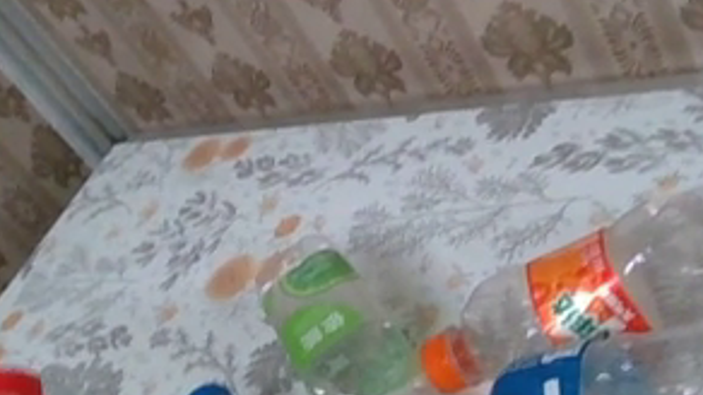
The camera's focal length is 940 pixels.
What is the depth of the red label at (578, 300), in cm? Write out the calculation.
Real size: about 4.0 cm
Edges: (539, 319), (620, 281)
Size in the image = sqrt((620 - 539)^2 + (319 - 281)^2) = 89 px
Distance from the camera = focal length * real size / size in the image = 940 * 4.0 / 89 = 42.2 cm
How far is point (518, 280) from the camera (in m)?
0.452
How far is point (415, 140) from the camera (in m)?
0.670
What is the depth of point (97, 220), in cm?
84.0
